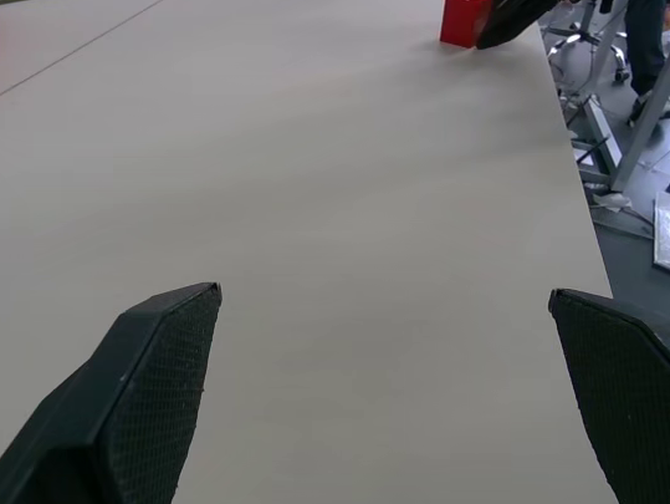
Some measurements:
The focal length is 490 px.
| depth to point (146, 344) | 70mm |
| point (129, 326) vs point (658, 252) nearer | Point (129, 326) |
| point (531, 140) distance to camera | 331mm |
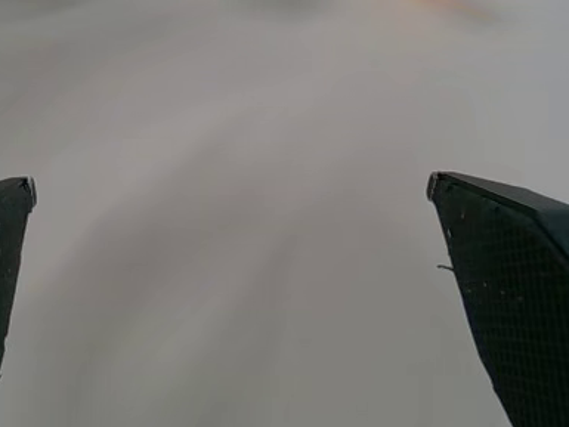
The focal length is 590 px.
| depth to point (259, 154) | 203mm |
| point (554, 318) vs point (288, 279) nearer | Point (554, 318) |
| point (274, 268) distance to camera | 168mm |
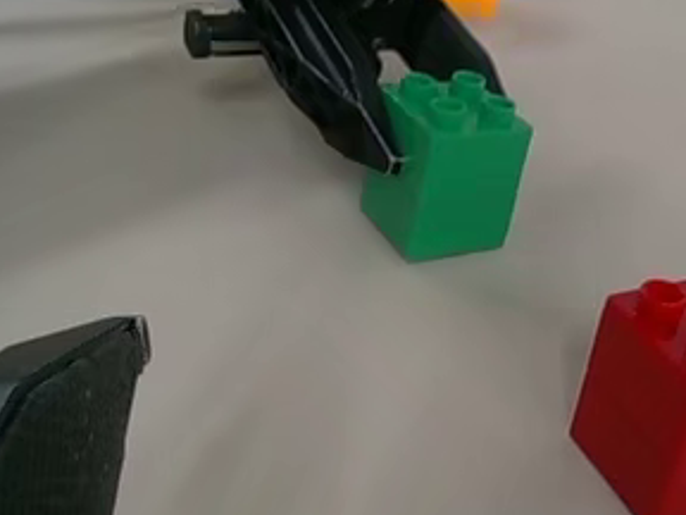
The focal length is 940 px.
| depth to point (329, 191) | 297mm |
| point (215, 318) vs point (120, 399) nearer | Point (120, 399) |
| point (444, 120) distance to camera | 249mm |
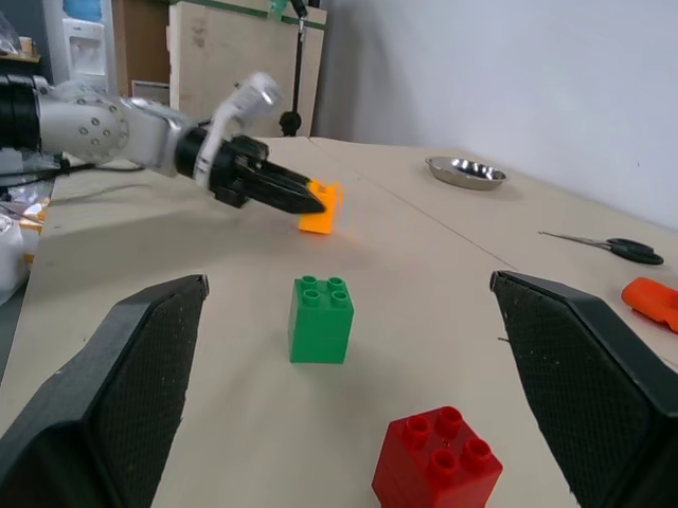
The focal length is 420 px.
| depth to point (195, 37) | 1070mm |
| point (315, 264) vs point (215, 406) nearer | Point (215, 406) |
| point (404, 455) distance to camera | 158mm |
